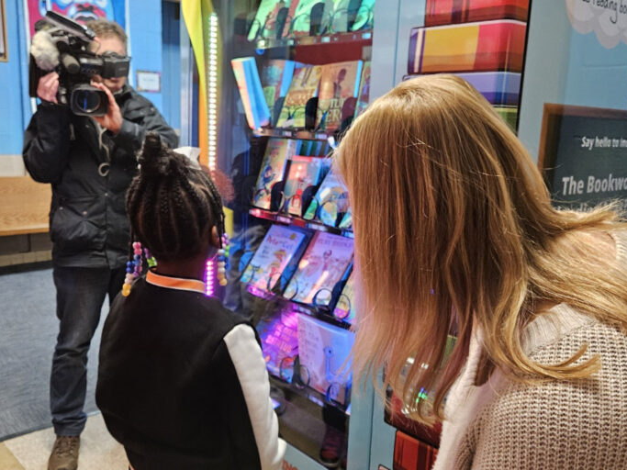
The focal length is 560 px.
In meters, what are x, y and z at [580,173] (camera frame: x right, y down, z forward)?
(0.80, -0.19, 1.69)

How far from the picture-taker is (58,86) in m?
2.26

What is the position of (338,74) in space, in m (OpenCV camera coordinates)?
(0.10, -0.62, 2.20)

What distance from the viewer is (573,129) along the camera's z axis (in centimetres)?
163

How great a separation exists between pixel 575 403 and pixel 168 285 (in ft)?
3.34

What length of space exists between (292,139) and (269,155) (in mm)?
141

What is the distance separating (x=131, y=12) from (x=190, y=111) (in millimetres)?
4357

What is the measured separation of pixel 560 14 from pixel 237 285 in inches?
67.1

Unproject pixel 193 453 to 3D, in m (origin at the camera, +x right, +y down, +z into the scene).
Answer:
(-0.30, 0.55, 1.41)

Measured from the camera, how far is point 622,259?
0.83 meters

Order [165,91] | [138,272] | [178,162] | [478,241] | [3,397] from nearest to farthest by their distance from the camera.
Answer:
1. [478,241]
2. [178,162]
3. [138,272]
4. [3,397]
5. [165,91]

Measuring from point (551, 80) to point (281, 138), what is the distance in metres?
1.25

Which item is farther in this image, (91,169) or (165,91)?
(165,91)

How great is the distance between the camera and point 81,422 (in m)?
2.51

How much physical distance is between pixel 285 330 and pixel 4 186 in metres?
4.10

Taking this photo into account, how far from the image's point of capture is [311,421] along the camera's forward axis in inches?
93.8

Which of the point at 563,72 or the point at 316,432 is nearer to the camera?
the point at 563,72

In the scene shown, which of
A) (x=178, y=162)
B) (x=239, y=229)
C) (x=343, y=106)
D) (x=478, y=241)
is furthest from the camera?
(x=239, y=229)

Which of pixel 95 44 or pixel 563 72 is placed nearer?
pixel 563 72

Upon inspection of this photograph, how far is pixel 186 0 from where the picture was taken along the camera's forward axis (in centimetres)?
244

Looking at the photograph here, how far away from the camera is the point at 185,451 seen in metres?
1.41

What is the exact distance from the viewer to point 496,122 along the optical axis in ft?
2.82

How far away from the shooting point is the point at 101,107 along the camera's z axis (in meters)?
2.29
